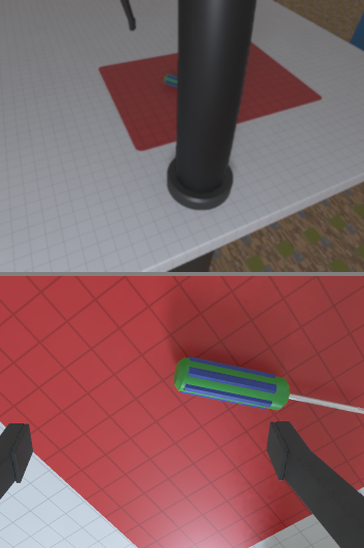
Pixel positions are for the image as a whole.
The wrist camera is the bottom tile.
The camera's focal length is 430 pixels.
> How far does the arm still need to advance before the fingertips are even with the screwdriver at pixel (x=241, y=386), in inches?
3.0 in
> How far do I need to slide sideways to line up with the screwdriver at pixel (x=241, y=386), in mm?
right by 51 mm
